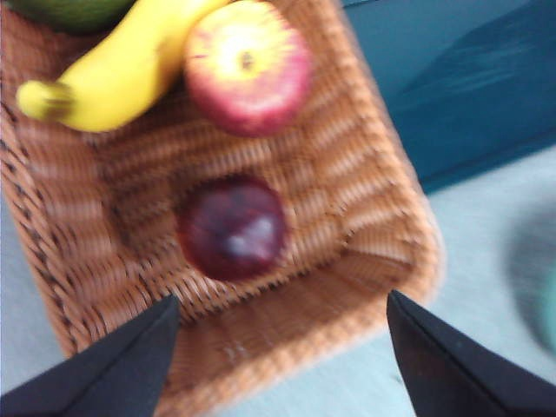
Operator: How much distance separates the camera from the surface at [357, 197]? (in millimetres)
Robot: Maybe 246 mm.
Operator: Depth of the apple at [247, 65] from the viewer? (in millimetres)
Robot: Its depth is about 204 mm.
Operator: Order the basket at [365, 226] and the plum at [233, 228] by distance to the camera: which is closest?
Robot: The plum, it seems.
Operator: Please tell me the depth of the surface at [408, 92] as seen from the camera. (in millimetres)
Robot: Somewhere near 299 mm.
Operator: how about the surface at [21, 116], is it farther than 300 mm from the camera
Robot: Nope
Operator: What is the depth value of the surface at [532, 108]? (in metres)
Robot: It's roughly 0.317 m from the lens.
